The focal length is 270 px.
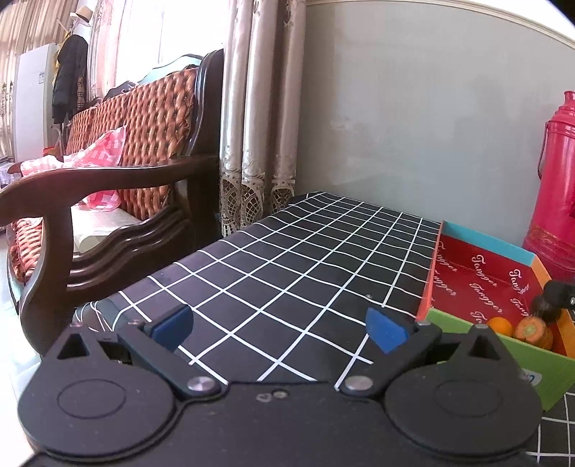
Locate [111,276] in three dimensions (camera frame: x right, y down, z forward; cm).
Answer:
(-37.8, 7.4, 50.5)

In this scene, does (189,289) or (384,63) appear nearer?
(189,289)

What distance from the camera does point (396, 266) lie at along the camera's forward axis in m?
0.322

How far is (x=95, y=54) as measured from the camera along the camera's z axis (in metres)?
1.110

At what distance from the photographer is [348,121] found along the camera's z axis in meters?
0.579

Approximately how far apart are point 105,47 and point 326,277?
6.439 feet

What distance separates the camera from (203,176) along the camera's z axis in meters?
0.670

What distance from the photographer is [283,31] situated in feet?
1.568

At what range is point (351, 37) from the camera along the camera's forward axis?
49.2cm

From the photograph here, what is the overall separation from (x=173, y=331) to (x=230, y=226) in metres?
0.559

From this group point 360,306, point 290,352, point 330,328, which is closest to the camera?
point 290,352

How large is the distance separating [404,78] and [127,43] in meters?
1.611

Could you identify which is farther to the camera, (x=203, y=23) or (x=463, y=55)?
(x=203, y=23)

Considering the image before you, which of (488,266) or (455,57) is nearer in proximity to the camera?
(488,266)

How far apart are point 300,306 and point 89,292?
47.7cm

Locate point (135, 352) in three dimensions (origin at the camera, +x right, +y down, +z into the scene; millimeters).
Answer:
(-45, 34, 69)

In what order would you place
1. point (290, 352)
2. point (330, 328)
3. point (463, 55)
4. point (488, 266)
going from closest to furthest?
point (290, 352), point (330, 328), point (488, 266), point (463, 55)

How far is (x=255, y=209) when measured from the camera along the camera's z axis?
60.7 cm

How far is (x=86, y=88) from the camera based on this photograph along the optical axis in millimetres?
1260

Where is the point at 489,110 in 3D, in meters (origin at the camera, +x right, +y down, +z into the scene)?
(0.437, -0.279, 0.385)

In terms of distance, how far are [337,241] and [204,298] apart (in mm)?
213

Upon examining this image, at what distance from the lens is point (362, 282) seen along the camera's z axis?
0.285 m

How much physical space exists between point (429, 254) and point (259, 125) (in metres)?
0.424
